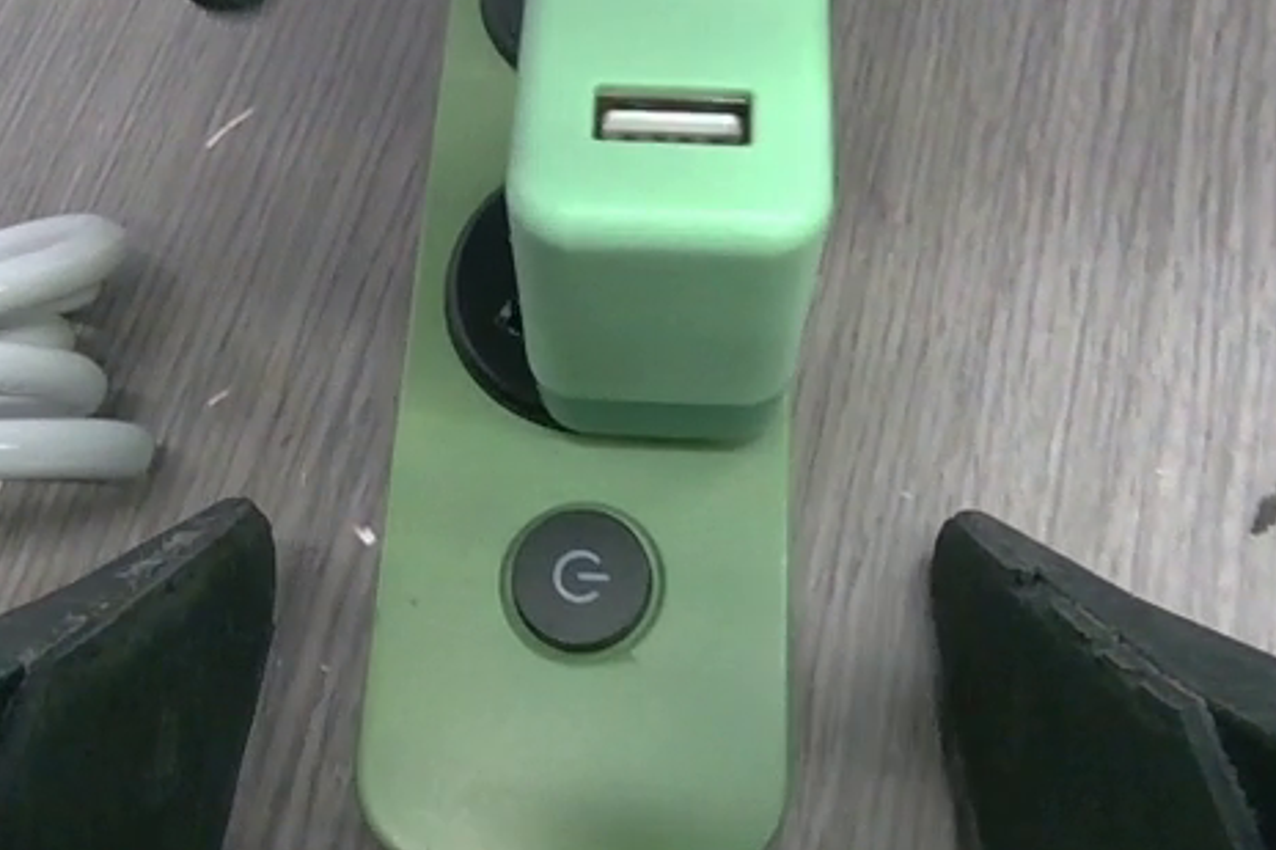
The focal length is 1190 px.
Question: Which of the light-green USB plug or the black power button at <578, 576> survives longer if the picture is cropped upward from its bottom?
Answer: the light-green USB plug

Question: Starting a slow downward pan at the top of the picture, which would a viewer see before the other: the light-green USB plug or the black power button at <578, 576>?
Answer: the light-green USB plug

